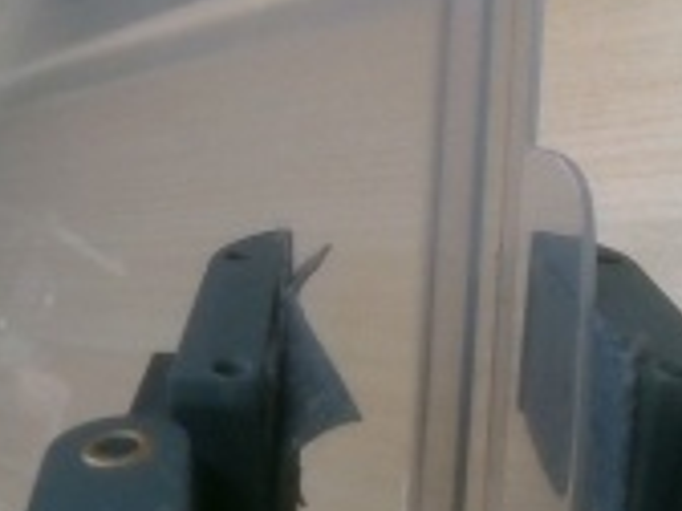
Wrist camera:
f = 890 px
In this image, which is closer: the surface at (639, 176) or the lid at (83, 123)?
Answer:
the surface at (639, 176)
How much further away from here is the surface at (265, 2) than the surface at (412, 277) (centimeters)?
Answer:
6.4 centimeters
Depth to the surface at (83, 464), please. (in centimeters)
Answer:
6.7 centimeters
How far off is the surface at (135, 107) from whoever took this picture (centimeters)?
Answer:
24.3 centimeters
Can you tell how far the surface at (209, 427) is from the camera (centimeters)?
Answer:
7.2 centimeters
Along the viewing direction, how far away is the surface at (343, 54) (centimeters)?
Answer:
19.1 centimeters
